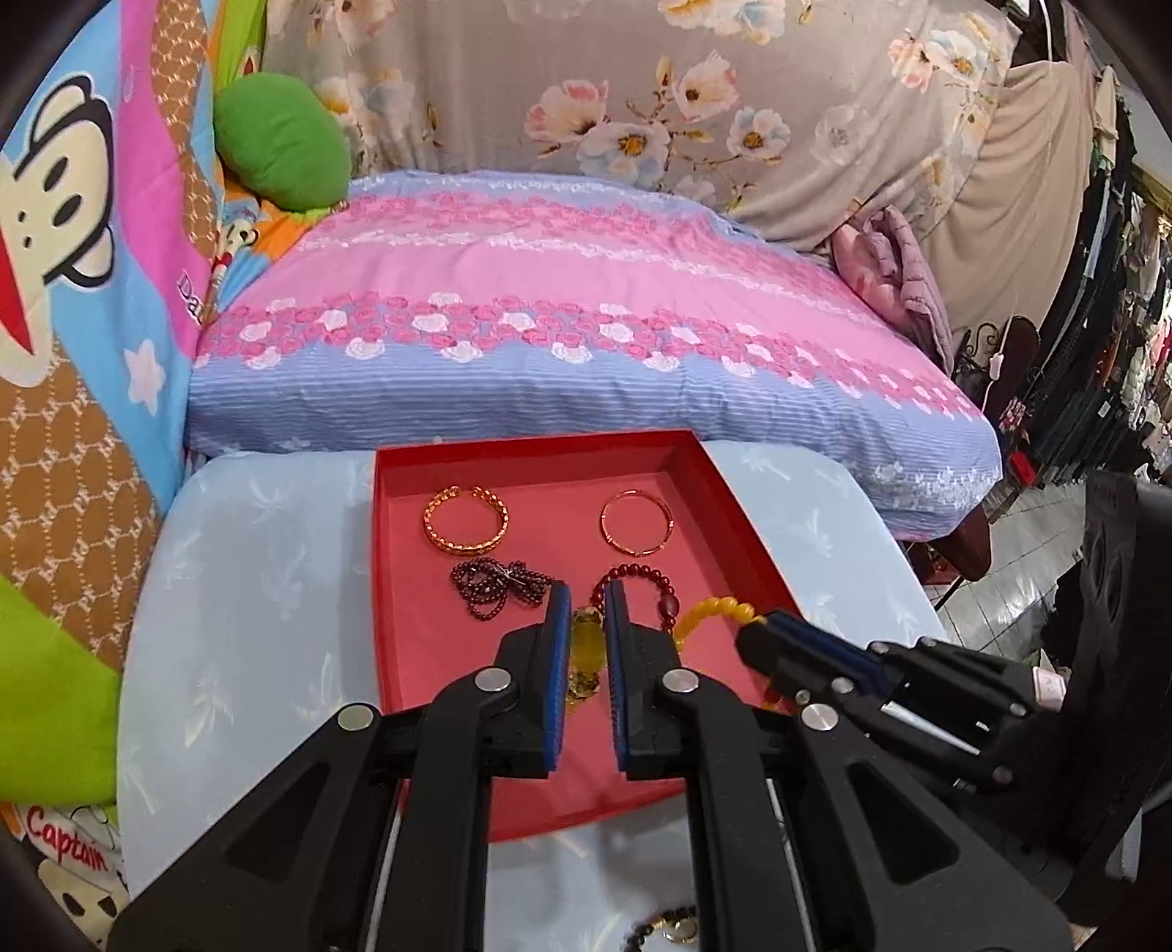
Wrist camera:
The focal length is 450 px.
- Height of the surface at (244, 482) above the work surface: 0.0 cm
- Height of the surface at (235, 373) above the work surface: 4.2 cm
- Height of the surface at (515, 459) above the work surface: 3.0 cm
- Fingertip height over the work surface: 14.3 cm
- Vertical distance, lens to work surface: 25.9 cm
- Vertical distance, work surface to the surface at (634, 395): 2.3 cm
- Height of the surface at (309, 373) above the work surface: 3.9 cm
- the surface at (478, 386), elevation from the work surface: 2.7 cm
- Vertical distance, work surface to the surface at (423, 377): 3.4 cm
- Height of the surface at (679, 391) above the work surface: 2.8 cm
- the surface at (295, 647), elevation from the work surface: 0.0 cm
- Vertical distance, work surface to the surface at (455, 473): 2.1 cm
